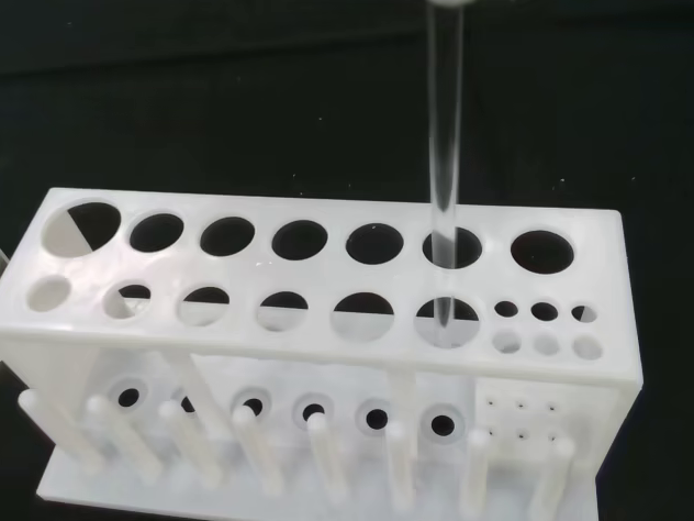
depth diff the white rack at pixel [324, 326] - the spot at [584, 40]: -0.228 metres
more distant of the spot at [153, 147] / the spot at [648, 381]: The spot at [153, 147]
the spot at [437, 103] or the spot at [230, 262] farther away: The spot at [437, 103]
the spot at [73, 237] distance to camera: 0.285 metres
